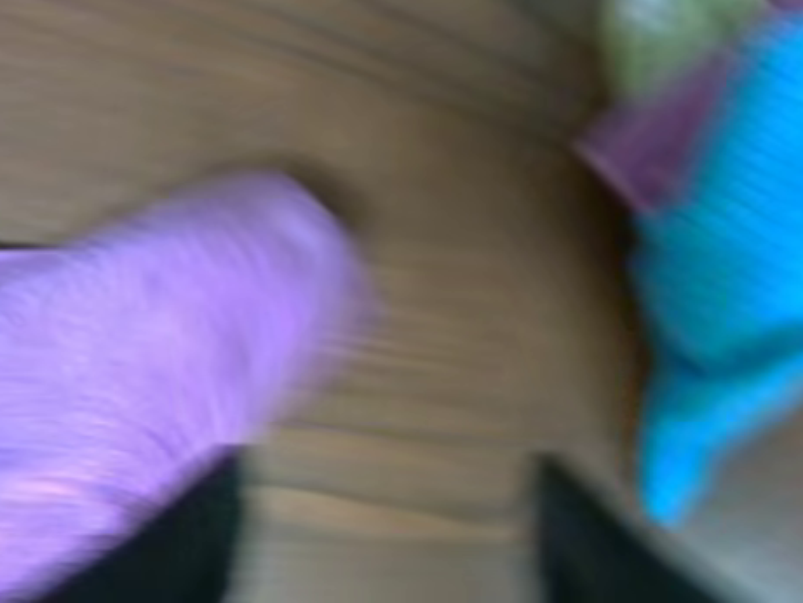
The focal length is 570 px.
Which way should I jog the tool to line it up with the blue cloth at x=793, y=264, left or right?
For the blue cloth at x=793, y=264, it's right.
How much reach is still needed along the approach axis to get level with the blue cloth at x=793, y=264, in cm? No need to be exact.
Approx. 12 centimetres.
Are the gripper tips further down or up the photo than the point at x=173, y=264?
The gripper tips are further down in the photo.
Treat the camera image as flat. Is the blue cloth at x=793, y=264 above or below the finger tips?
The blue cloth at x=793, y=264 appears above the finger tips in the camera image.
